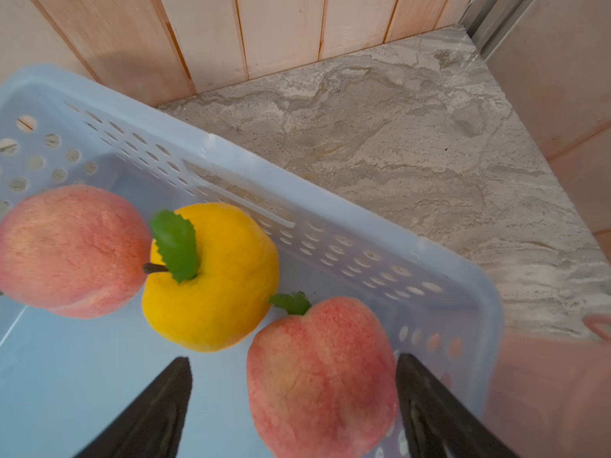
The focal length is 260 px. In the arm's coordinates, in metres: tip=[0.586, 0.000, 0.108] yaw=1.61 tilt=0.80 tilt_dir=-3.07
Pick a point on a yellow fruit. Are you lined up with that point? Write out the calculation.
Yellow fruit: at (217, 285)
Spot straight below the gripper: (294, 364)
Offset right in the picture ≈ -0.036 m
Offset up in the picture ≈ 0.030 m
Picture right, in the arm's axes = (cos(yaw), sin(yaw)) = (cos(1.61), sin(1.61)) = (-0.039, 0.999)
Picture up, in the arm's axes = (-sin(yaw), cos(yaw)) = (-0.999, -0.039)
Move = offset right * picture right + offset up * picture up = -0.036 * (-0.039, 0.999) + 0.030 * (-0.999, -0.039) = (-0.029, -0.037) m
New position = tip + move = (0.586, 0.000) + (-0.029, -0.037) = (0.557, -0.037) m
Length of the move = sqrt((-0.029)^2 + (-0.037)^2) = 0.047 m
Lined up (within 0.02 m)? 0.047 >= 0.02, so no
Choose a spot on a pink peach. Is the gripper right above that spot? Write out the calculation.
Pink peach: at (320, 377)
Spot straight below the gripper: (294, 364)
Offset right in the picture ≈ 0.011 m
Offset up in the picture ≈ -0.004 m
Picture right, in the arm's axes = (cos(yaw), sin(yaw)) = (cos(1.61), sin(1.61)) = (-0.039, 0.999)
Picture up, in the arm's axes = (-sin(yaw), cos(yaw)) = (-0.999, -0.039)
Move = offset right * picture right + offset up * picture up = 0.011 * (-0.039, 0.999) + (-0.004) * (-0.999, -0.039) = (0.004, 0.011) m
New position = tip + move = (0.586, 0.000) + (0.004, 0.011) = (0.590, 0.011) m
Length of the move = sqrt(0.004^2 + 0.011^2) = 0.012 m
Lined up (within 0.02 m)? 0.012 < 0.02, so yes
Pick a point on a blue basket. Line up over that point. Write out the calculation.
Blue basket: at (356, 254)
Spot straight below the gripper: (294, 364)
Offset right in the picture ≈ 0.032 m
Offset up in the picture ≈ 0.048 m
Picture right, in the arm's axes = (cos(yaw), sin(yaw)) = (cos(1.61), sin(1.61)) = (-0.039, 0.999)
Picture up, in the arm's axes = (-sin(yaw), cos(yaw)) = (-0.999, -0.039)
Move = offset right * picture right + offset up * picture up = 0.032 * (-0.039, 0.999) + 0.048 * (-0.999, -0.039) = (-0.049, 0.030) m
New position = tip + move = (0.586, 0.000) + (-0.049, 0.030) = (0.537, 0.030) m
Length of the move = sqrt((-0.049)^2 + 0.030^2) = 0.057 m
Lined up already (within 0.02 m)? 0.057 >= 0.02, so no
